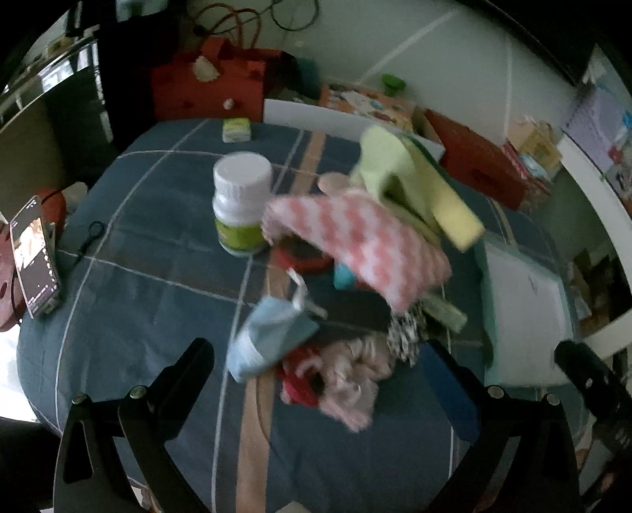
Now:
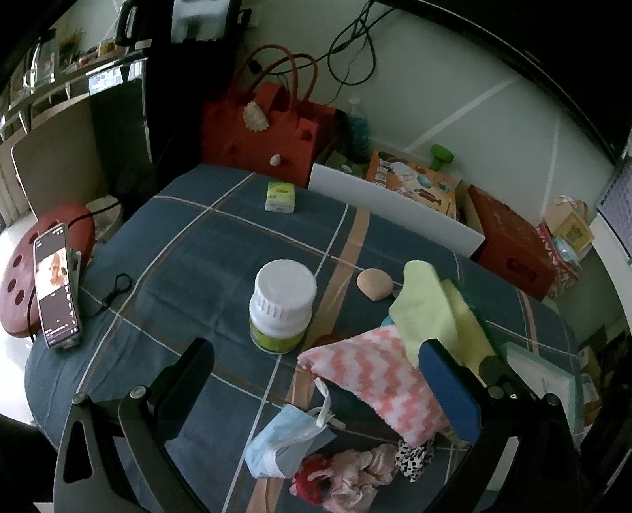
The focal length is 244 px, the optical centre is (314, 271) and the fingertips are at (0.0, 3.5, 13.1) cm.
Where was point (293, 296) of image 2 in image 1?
[249, 175]
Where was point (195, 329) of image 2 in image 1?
[166, 250]
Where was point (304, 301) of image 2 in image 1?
[260, 177]
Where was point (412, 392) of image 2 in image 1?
[381, 234]
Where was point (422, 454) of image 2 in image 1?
[414, 322]
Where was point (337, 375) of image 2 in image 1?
[297, 217]
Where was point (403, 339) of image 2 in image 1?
[362, 174]
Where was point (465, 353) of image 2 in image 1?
[427, 186]
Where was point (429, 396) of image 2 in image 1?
[400, 238]
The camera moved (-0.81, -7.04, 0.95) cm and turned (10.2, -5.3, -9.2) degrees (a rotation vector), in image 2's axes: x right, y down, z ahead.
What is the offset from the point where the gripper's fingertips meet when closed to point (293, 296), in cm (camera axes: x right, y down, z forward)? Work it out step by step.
Match in image 1: (249, 175)
Lens distortion: too large to triangulate
Depth by eye ≈ 18.8 cm
Right of the camera = (x − centre x) × depth ÷ focal length = (293 − 314) × 18.8 ÷ 244 = -1.6 cm
Down from the camera = (y − centre y) × depth ÷ focal length = (296 − 271) × 18.8 ÷ 244 = 1.9 cm
Offset = (right, down, depth) − fingertips = (-1.6, 1.9, 18.8) − (0.0, 3.5, 13.1) = (-1.6, -1.6, 5.7) cm
If I closed now, would that point be between the fingertips? no
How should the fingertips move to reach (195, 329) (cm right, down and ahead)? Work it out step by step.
Match in image 1: (166, 250)
Lens distortion: too large to triangulate
Depth by eye ≈ 24.5 cm
Right of the camera ≈ -13.4 cm
Down from the camera ≈ 6.5 cm
Offset = (right, down, depth) − fingertips = (-13.4, 6.5, 24.5) − (0.0, 3.5, 13.1) = (-13.4, 3.0, 11.4) cm
If I closed now, would that point be between the fingertips? no
